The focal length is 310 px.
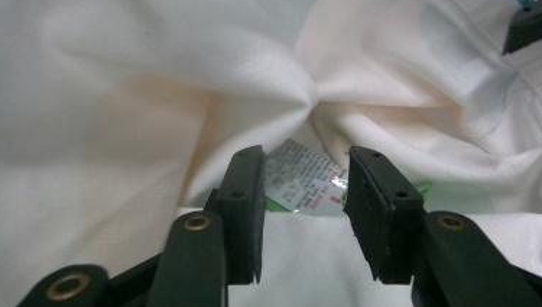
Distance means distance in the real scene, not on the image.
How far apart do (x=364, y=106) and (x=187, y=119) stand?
117 mm

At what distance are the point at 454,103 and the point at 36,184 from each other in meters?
0.240

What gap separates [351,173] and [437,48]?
0.453ft

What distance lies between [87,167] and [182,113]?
0.171 ft

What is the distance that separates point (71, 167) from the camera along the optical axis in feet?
0.488

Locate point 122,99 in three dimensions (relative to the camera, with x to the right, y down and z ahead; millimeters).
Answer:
(-73, -27, 154)

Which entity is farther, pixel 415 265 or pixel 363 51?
pixel 363 51

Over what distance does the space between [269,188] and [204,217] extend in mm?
108

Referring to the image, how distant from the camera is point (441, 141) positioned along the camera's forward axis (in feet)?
0.677

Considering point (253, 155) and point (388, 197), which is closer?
point (388, 197)

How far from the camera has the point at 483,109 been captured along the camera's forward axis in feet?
0.671

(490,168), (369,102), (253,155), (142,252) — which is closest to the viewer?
(253,155)

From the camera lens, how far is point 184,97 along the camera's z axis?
166 millimetres

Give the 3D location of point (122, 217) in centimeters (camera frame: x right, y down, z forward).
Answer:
(-7.1, 3.1, 15.0)

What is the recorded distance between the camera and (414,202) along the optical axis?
7.3cm

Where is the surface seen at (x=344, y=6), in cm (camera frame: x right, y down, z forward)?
(4.3, -8.5, 18.0)

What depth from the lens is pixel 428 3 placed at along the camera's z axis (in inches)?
6.94

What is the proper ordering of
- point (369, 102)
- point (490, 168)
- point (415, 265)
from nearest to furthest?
point (415, 265), point (490, 168), point (369, 102)

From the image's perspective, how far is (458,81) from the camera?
0.655 feet

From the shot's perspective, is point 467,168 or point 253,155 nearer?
point 253,155

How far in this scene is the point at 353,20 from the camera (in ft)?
0.608

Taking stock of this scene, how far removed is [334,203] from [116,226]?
11.2cm

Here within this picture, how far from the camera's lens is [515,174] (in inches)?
6.99
